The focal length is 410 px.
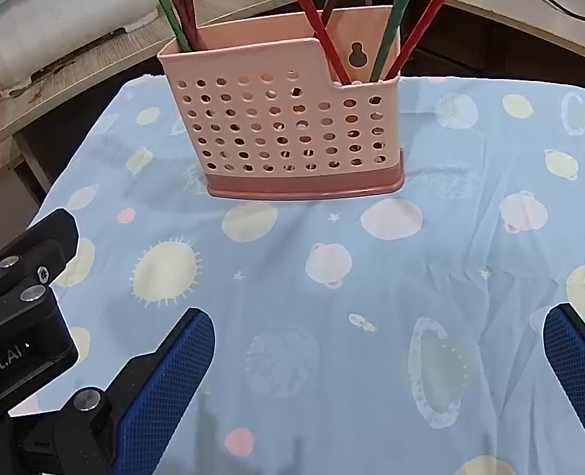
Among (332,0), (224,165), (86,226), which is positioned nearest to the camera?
(332,0)

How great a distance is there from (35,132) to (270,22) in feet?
1.650

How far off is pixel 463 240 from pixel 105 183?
14.86 inches

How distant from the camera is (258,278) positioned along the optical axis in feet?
1.035

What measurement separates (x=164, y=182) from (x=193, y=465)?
0.931 ft

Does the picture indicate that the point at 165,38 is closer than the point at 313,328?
No

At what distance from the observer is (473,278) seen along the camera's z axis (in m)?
0.272

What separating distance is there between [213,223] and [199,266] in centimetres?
4.7

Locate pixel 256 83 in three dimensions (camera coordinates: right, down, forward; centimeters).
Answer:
(-3.0, -11.2, 28.7)

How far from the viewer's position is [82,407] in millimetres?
68

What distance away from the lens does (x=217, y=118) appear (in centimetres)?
32.3

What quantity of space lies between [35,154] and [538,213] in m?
0.737

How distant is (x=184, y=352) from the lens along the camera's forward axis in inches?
3.60

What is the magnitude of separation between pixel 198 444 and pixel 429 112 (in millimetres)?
367

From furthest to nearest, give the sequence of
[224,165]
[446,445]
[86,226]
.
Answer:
[86,226] > [224,165] > [446,445]

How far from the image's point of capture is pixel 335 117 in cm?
30.0

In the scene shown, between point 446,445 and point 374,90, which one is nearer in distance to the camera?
point 446,445

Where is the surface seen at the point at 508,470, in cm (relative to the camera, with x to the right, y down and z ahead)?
(11.4, 14.0, 18.4)

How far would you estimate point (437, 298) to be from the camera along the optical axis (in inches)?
10.61

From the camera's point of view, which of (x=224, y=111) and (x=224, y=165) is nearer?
(x=224, y=111)

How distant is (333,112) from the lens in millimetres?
296

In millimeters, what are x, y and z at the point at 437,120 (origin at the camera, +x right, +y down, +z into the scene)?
(145, -119, 384)

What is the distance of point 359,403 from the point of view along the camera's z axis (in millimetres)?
237
